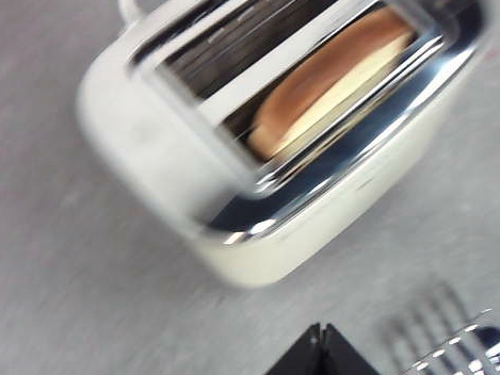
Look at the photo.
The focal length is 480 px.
<question>Would a gripper entering from the right border of the photo reach the toaster at (172, 100) sooner than one entering from the left border?</question>
<answer>no</answer>
<question>To swap the toaster at (172, 100) and the bread at (361, 54), which way should someone at the camera slide the bread at (361, 54), left or right?</question>
<answer>left</answer>
